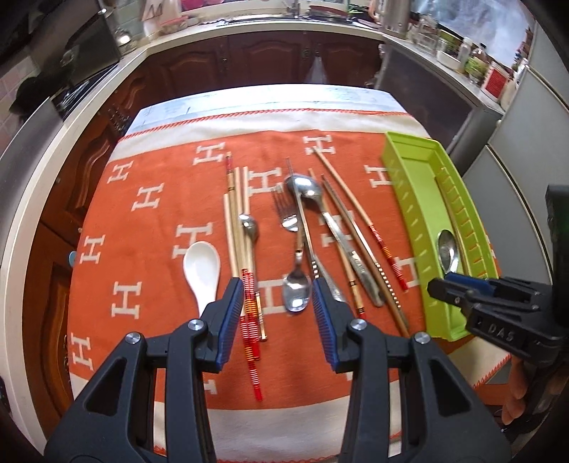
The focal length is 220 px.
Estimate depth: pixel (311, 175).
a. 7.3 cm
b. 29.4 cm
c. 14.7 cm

b

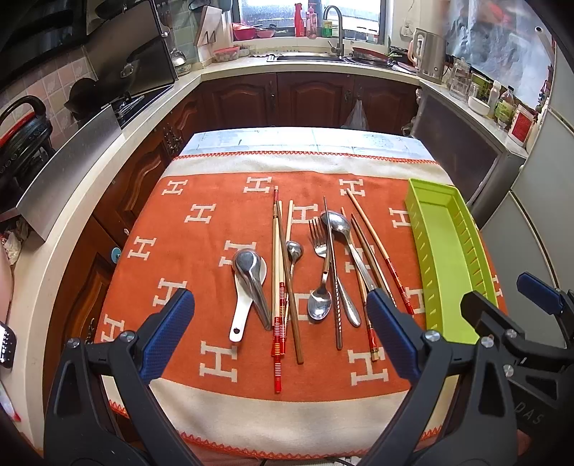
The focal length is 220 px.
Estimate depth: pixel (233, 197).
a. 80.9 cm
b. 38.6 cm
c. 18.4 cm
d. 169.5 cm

b

